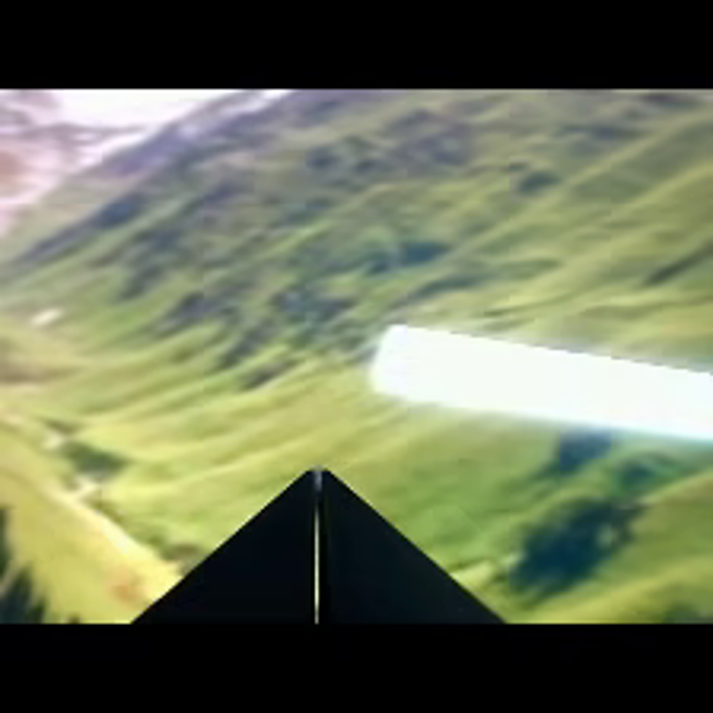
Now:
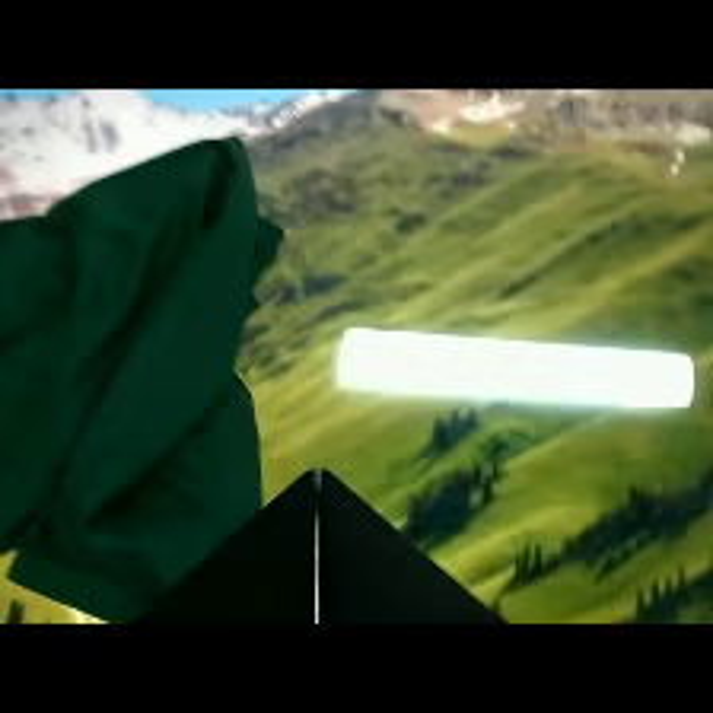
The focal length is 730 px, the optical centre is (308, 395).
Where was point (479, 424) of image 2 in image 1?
[612, 444]
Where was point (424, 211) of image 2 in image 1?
[554, 168]
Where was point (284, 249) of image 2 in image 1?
[378, 207]
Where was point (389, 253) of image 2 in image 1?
[508, 219]
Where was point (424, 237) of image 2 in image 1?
[552, 201]
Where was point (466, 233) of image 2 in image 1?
[606, 200]
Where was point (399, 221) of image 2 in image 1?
[521, 179]
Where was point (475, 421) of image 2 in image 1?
[608, 440]
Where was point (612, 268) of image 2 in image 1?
out of view
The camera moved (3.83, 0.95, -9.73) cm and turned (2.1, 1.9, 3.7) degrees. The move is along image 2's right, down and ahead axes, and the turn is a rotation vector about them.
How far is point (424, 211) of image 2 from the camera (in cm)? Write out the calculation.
In image 1: (554, 168)
Lens distortion: small
Corrected for the turn = (554, 168) rotated by (-2.1, -1.9, -3.7) degrees = (511, 185)
Parallax in x = 511 − 424 = 87 px
Pixels from centre = 511 − 308 = 203 px
Depth = (focal length × move right − pixels from centre × move ahead) ÷ parallax = (730 × 3.83 − 203 × (-9.73)) ÷ 87 = (2795.9 − (-1975.19)) ÷ 87 = 4771.09 ÷ 87 = 54.8 cm
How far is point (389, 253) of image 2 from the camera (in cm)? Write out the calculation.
In image 1: (508, 219)
Lens distortion: small
Corrected for the turn = (508, 219) rotated by (-2.1, -1.9, -3.7) degrees = (470, 237)
Parallax in x = 470 − 389 = 81 px
Pixels from centre = 470 − 308 = 162 px
Depth = (focal length × move right − pixels from centre × move ahead) ÷ parallax = (730 × 3.83 − 162 × (-9.73)) ÷ 81 = (2795.9 − (-1576.26)) ÷ 81 = 4372.16 ÷ 81 = 54.0 cm
